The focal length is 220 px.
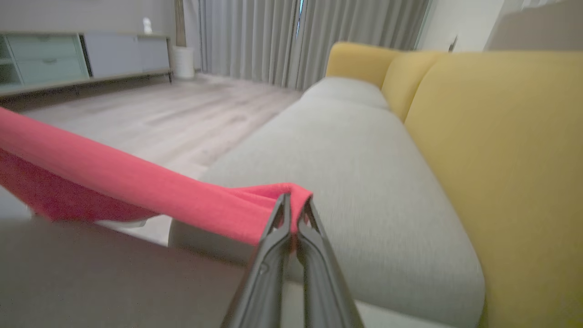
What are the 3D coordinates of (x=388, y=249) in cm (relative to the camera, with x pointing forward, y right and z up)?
(35.1, 15.2, -10.6)

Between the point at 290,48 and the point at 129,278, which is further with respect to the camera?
the point at 290,48

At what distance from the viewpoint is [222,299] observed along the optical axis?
8.75 inches

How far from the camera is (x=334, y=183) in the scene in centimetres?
45.4

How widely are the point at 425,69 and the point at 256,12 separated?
2.763m

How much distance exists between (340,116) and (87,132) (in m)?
1.459

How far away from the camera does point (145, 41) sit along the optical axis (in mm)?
2102

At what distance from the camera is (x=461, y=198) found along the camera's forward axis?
522 mm

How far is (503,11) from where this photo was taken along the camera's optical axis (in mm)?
1044

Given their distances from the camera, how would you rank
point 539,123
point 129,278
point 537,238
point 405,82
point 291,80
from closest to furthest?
point 129,278 → point 537,238 → point 539,123 → point 405,82 → point 291,80

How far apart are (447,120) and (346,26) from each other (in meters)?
2.717

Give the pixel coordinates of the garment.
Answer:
(136, 182)

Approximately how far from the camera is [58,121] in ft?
4.479

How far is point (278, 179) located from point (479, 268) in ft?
1.248

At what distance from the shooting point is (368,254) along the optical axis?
0.347 m

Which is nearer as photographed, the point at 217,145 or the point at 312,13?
the point at 217,145

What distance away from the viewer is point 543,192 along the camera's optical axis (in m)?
0.327

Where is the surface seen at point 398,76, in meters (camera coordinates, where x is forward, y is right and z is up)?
(1.568, 0.754, 0.746)
